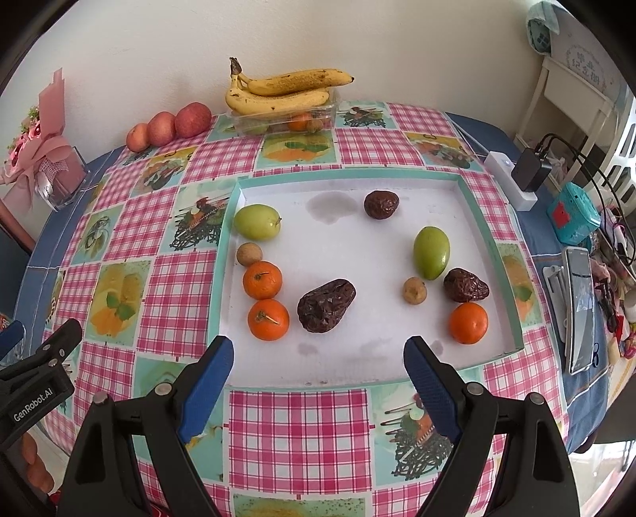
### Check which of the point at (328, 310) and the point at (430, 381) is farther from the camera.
point at (328, 310)

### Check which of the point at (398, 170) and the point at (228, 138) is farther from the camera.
point at (228, 138)

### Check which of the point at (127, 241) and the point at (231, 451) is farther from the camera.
point at (127, 241)

